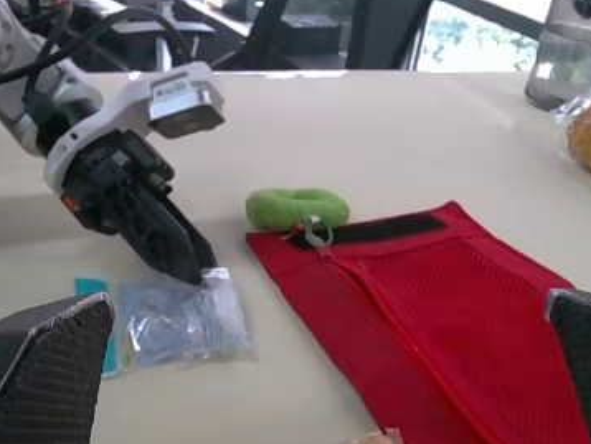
Which is more close to camera, the spot at column 47, row 425 or the spot at column 573, row 192? Reply in plain English.
Answer:
Should be the spot at column 47, row 425.
What depth would a depth sensor at the camera report for the spot at column 583, row 387? Reply in plain English.
Answer:
The camera is 9.3cm from the spot at column 583, row 387.
Range to the spot at column 428, row 263? Reply in plain English.
Answer:
I'd say 43.7cm.
I'd like the distance from the camera to the spot at column 548, row 250. Reply in plain English.
Answer:
It's roughly 48.3cm from the lens.
From the camera's viewpoint, is the spot at column 471, row 248 closer in than the spot at column 96, row 152?
Answer:
No.
what is distance between the spot at column 583, row 387 and the spot at column 471, row 248
Reply in plain English.
Answer:
approx 37.3cm
